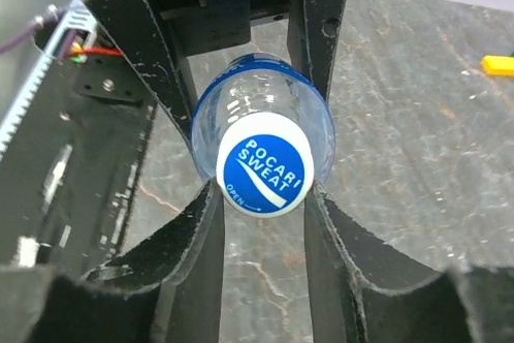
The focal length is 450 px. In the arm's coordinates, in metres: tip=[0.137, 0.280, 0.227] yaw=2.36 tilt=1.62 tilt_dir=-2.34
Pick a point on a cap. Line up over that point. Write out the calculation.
Cap: at (264, 164)
Where the gripper would land: (266, 186)
Offset right in the picture ≈ -0.004 m
Offset up in the picture ≈ -0.004 m
Picture right, in the arm's axes = (cos(yaw), sin(yaw)) = (cos(2.36), sin(2.36)) = (-0.710, 0.704)
Picture up, in the arm's axes = (-sin(yaw), cos(yaw)) = (-0.704, -0.710)
Move = offset right · picture right + offset up · picture up = -0.004 · (-0.710, 0.704) + (-0.004) · (-0.704, -0.710) = (0.006, 0.000) m
New position = tip + move = (0.137, 0.280) + (0.006, 0.000) = (0.143, 0.280) m
Length of the move = √(0.006² + 0.000²) = 0.006 m
Lined up before moving (within 0.02 m)? 0.006 < 0.02, so yes
